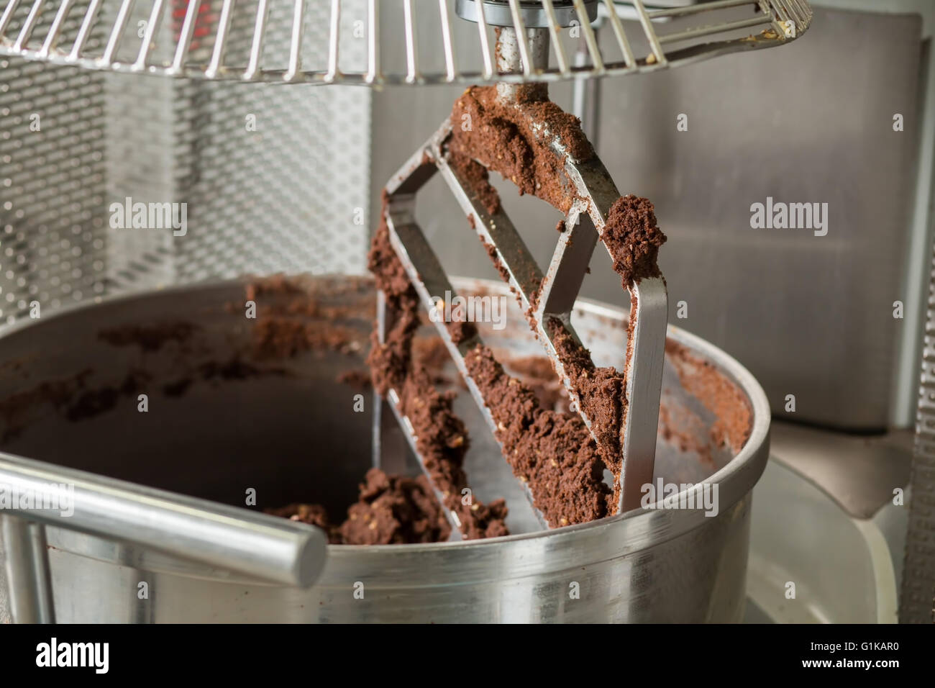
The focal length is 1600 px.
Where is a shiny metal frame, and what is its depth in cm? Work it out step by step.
Position in the image: (541, 283)
Opposite edges: (414, 153), (655, 435)
Size in the image = √((655 − 414)² + (435 − 153)²) = 371 px
True size ≈ 24.0 cm
Depth = focal length × true size / size in the image = 1600 × 24.0 / 371 = 103.5 cm
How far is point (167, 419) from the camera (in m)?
1.377
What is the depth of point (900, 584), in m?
1.249
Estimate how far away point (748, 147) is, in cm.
138.2
